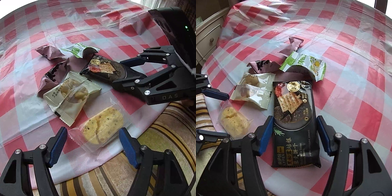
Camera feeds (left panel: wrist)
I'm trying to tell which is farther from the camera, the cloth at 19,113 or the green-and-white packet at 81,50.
The green-and-white packet
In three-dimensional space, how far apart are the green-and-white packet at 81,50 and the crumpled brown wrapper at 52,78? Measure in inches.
Approximately 3.2 inches
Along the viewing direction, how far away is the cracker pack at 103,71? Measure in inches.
Approximately 6.2 inches
